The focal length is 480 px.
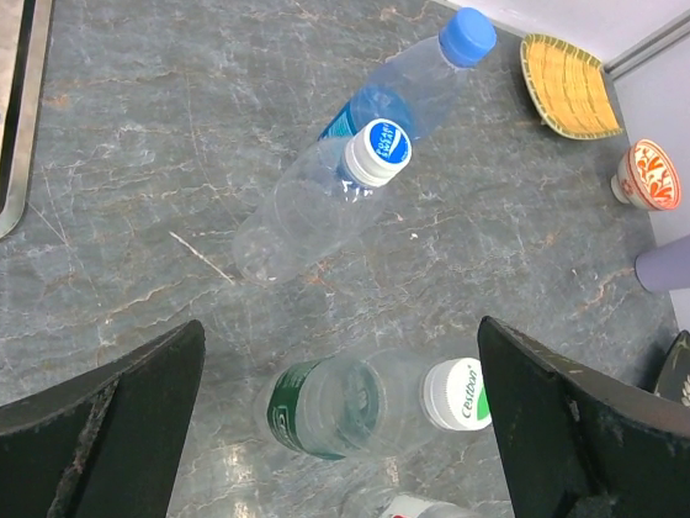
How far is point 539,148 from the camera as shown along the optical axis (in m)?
0.687

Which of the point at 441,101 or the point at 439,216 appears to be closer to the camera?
the point at 441,101

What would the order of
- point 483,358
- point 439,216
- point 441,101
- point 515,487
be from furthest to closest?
point 439,216, point 441,101, point 483,358, point 515,487

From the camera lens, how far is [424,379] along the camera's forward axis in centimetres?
22.2

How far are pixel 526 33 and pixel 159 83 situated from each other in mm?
596

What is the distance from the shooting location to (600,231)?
0.708 m

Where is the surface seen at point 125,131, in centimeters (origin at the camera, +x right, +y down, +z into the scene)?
(-18.5, -10.7, 40.5)

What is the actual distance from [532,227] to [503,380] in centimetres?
55.1

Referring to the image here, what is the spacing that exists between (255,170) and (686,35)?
0.788m

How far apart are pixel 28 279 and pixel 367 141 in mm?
265

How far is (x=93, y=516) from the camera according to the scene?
83mm

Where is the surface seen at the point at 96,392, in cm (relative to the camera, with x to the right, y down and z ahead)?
(-4.5, 2.5, 8.7)

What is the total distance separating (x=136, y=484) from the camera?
9.9 cm

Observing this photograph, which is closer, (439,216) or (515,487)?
(515,487)

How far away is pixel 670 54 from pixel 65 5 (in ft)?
2.955

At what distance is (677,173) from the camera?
0.801m

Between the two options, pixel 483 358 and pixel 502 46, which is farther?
pixel 502 46

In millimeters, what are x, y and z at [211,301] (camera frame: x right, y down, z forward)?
(-111, 35, 399)

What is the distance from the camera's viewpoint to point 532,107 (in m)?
0.710

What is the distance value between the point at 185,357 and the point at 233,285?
0.943 feet

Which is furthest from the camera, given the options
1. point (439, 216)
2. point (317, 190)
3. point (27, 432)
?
point (439, 216)

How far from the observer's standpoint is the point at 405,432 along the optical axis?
0.235 metres

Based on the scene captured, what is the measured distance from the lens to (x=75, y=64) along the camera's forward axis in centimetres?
40.1
